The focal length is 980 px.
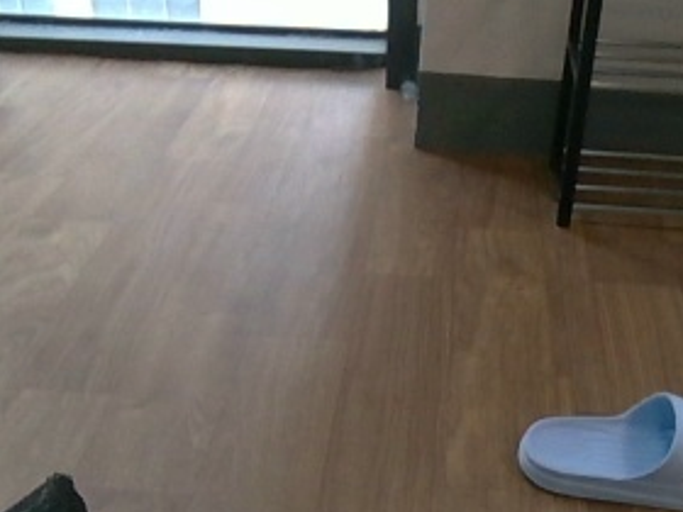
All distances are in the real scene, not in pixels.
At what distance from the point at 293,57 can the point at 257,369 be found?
93.7 cm

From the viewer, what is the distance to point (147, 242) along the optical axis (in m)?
1.208

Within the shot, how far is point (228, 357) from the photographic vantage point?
0.992m

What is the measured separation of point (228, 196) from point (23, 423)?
495 mm

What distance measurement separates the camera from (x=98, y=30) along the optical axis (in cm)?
188.9

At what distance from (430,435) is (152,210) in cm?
56.9

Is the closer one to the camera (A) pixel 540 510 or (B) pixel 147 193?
(A) pixel 540 510

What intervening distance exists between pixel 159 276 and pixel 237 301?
10.9cm

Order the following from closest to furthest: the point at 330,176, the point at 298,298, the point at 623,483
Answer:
the point at 623,483 → the point at 298,298 → the point at 330,176

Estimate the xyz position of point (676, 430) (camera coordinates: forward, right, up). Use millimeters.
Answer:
(757, 267, -139)

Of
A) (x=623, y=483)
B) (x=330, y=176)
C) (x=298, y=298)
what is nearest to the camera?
(x=623, y=483)

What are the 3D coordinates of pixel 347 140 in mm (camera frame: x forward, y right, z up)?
(1473, 10, 172)

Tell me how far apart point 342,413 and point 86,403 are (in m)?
0.244

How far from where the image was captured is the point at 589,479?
2.537ft

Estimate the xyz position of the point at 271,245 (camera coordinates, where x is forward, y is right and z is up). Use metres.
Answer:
(1.193, -0.083, 0.012)

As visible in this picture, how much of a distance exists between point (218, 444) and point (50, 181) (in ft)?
2.092

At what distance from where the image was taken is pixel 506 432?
2.879ft

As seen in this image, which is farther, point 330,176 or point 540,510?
point 330,176

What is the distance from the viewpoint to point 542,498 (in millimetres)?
801

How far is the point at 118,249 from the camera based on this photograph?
119.7 centimetres

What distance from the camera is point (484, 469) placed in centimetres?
83.6

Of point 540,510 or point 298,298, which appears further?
point 298,298

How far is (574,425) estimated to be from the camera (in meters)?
0.823
